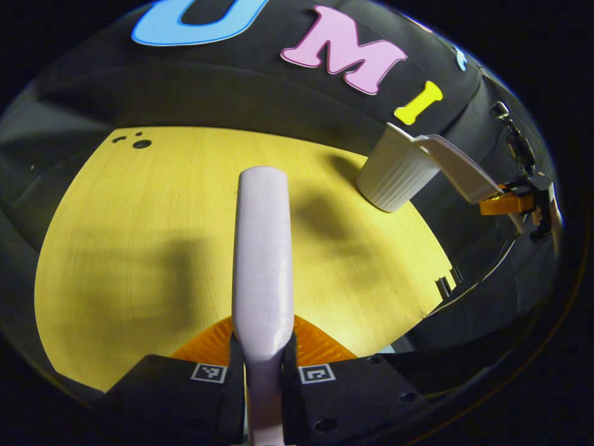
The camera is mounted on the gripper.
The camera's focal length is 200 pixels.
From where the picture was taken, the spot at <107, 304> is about sixteen centimetres away.
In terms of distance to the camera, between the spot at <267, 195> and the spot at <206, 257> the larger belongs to the spot at <206, 257>.
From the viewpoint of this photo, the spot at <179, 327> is nineteen centimetres away.
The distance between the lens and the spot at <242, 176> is fifteen centimetres.
